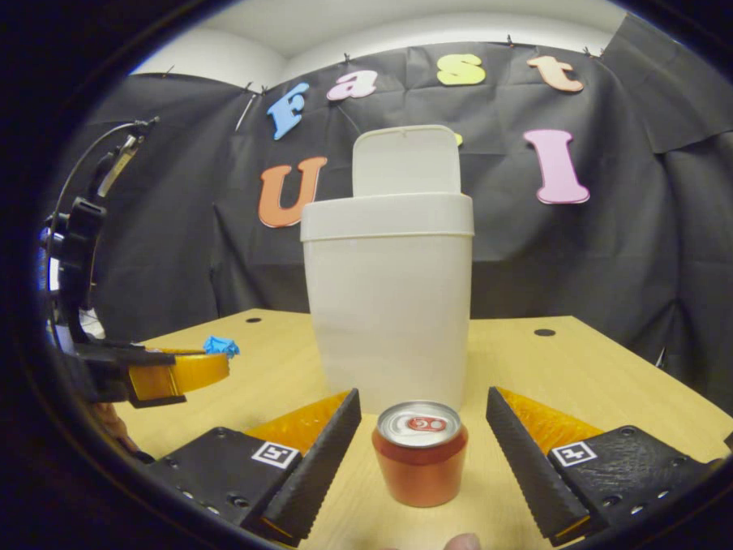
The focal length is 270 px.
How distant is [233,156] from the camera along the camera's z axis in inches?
43.00

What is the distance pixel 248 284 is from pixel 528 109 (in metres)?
1.345

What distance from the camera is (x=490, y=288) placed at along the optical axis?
0.693 metres

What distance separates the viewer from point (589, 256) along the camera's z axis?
545 mm

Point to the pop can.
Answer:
[420,453]

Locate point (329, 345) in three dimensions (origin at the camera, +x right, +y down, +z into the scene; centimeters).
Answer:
(-4.7, 9.4, 29.9)

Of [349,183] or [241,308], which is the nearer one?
[349,183]

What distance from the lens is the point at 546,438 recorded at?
0.214ft

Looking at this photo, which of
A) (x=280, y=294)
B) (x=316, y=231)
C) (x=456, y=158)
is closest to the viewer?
(x=316, y=231)

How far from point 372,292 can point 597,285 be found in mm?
720

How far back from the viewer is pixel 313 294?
29.7 centimetres

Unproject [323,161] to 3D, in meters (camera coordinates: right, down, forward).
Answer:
(-0.191, -0.495, 0.909)

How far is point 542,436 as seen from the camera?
0.067m

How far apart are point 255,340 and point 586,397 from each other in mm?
728

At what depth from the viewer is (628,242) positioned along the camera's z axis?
0.466 m

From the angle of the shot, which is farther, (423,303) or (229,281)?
(229,281)

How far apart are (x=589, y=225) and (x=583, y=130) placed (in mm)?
389

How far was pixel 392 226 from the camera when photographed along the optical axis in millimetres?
258
